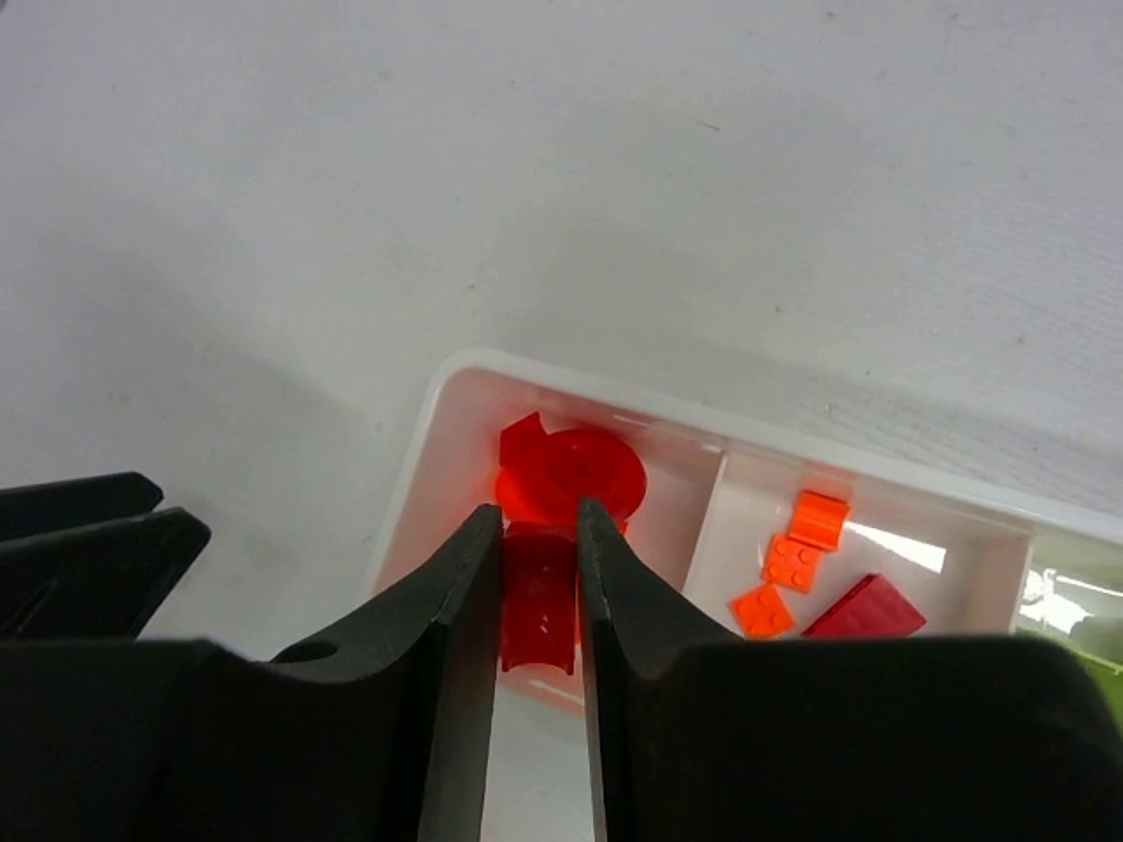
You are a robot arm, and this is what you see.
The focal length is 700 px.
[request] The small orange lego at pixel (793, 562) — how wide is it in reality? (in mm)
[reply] Probably around 16 mm.
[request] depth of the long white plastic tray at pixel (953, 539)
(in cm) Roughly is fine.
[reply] About 22 cm.
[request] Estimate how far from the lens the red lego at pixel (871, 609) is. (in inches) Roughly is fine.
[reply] 8 in, roughly.
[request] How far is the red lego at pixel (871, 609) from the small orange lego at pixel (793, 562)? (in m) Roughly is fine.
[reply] It comes to 0.03 m.
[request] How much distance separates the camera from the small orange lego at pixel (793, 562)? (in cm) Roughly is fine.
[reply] Depth: 23 cm.
